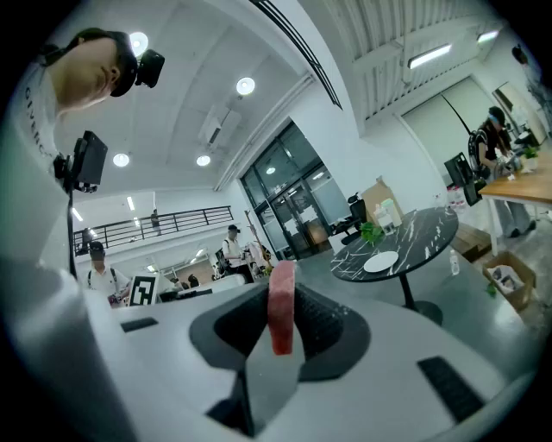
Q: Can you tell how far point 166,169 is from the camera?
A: 14.5 feet.
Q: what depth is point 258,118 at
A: Approximately 13.4 feet.
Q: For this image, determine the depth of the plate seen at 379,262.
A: Approximately 1.5 feet.
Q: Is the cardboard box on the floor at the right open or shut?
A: The cardboard box on the floor is open.
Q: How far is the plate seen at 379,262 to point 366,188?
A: approx 10.3 feet
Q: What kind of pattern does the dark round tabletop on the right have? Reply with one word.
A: Marbled
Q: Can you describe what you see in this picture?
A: A fisheye view of a bright white room with several people in dark caps, tables, a railing along an upper level and a reddish strip-shaped object at the gripper in the foreground.
